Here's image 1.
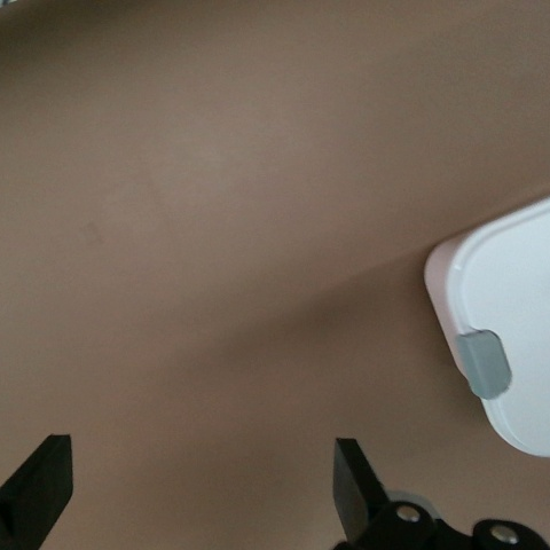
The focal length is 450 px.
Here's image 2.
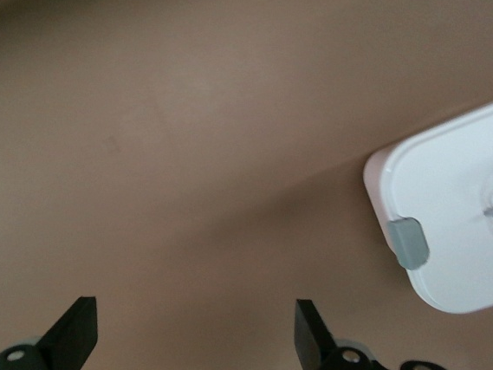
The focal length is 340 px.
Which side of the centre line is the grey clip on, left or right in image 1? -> right
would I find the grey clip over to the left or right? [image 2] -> right
